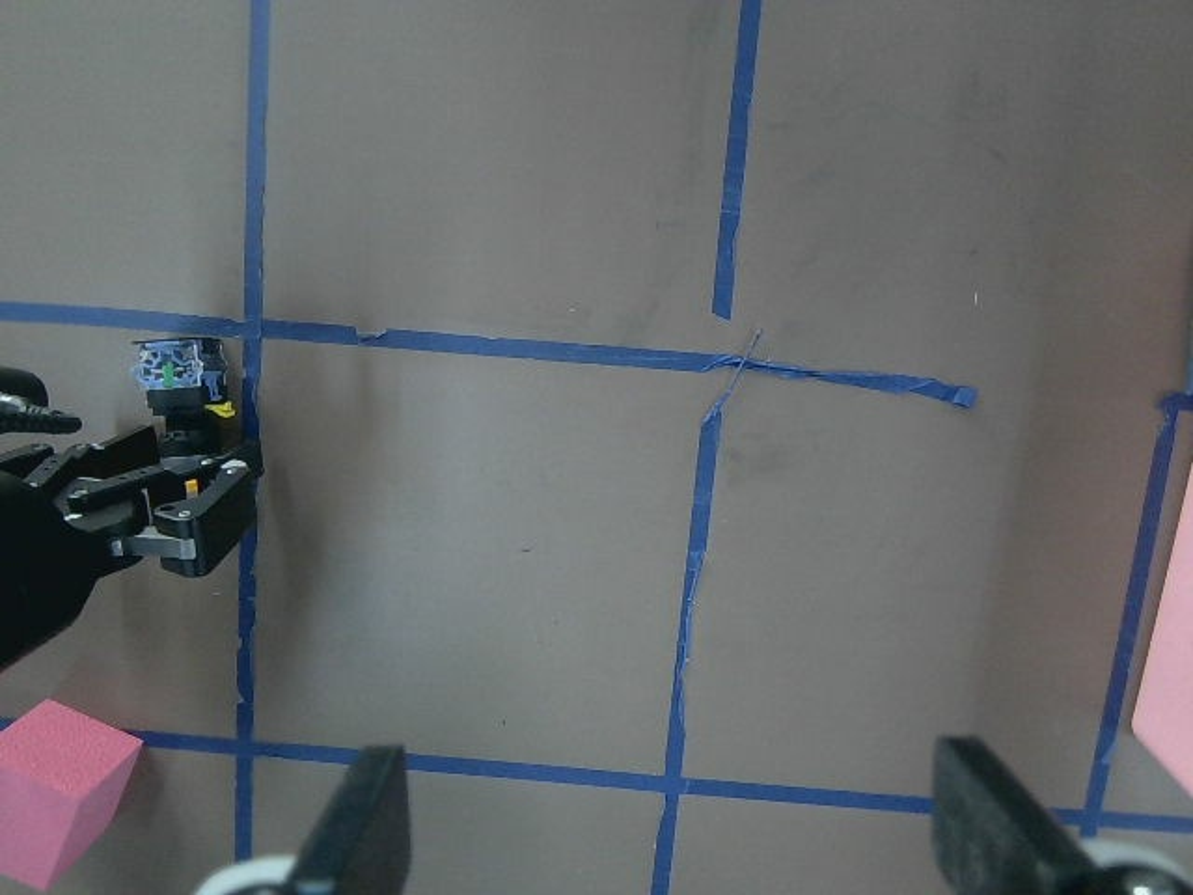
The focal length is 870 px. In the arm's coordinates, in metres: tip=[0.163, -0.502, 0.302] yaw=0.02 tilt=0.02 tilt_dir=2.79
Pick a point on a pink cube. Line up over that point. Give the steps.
Pink cube: pixel (64, 763)
Going straight down, the gripper lands at: (638, 503)
Offset right in the image ≈ -0.304 m
Offset up in the image ≈ -0.126 m
Image right, in the arm's axes = (cos(yaw), sin(yaw)) = (cos(0.02), sin(0.02)) = (1.000, 0.020)
Image up, in the arm's axes = (-sin(yaw), cos(yaw)) = (-0.020, 1.000)
Move = offset right × image right + offset up × image up = -0.304 × (1.000, 0.020) + (-0.126) × (-0.020, 1.000) = (-0.301, -0.132) m
Target = tip + move = (0.163, -0.502) + (-0.301, -0.132) = (-0.138, -0.634) m
Distance to move = √((-0.301)² + (-0.132)²) = 0.329 m
Lined up before the move (within 0.02 m)? 0.329 ≥ 0.02, so no
